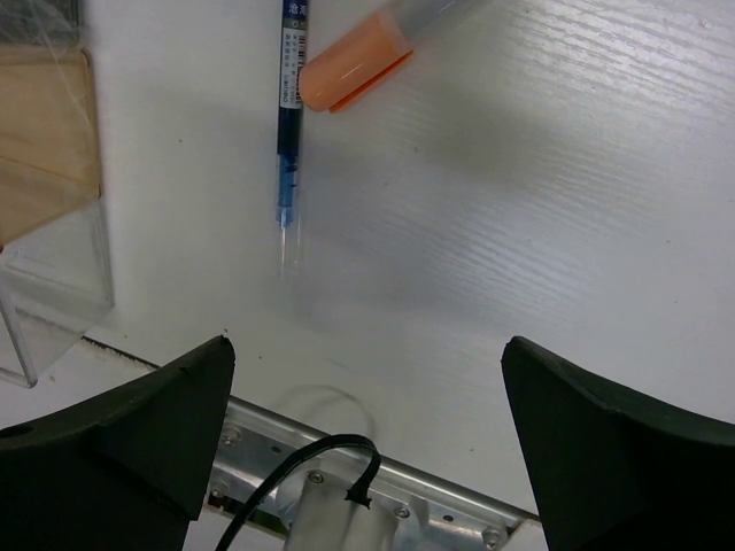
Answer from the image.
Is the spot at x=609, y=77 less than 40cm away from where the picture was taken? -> yes
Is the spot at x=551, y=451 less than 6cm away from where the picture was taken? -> no
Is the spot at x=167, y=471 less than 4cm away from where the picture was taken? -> no
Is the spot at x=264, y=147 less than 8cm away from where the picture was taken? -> no
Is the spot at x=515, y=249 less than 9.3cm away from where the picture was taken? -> no
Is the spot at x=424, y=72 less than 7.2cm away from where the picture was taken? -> no
